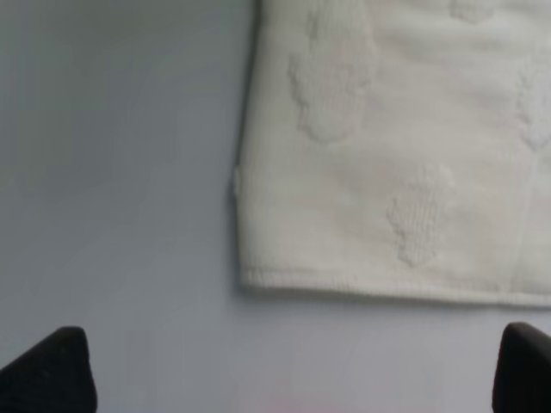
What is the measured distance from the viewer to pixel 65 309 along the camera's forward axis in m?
0.199

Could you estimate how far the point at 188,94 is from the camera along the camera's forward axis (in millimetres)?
191

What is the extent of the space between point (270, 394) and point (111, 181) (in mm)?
104

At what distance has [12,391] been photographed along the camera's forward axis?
82mm

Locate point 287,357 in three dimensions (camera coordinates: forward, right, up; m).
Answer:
(0.208, 0.006, -0.059)

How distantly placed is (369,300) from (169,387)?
8.6 centimetres

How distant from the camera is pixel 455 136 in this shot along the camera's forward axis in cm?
20.0

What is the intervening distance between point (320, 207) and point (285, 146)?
1.05 inches

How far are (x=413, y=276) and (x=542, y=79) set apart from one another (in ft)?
0.295

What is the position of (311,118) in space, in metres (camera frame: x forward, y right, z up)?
(0.191, 0.014, 0.034)

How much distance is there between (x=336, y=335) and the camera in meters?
0.208

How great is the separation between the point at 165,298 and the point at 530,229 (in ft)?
0.478

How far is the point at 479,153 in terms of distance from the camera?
202 millimetres

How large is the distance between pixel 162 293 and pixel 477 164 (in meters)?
0.132

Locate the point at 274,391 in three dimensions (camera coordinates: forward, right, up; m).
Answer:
(0.209, 0.000, -0.073)

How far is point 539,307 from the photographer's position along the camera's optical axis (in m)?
0.213

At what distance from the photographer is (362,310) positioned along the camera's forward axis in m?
0.208

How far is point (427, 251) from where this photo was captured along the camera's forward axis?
20.4 centimetres
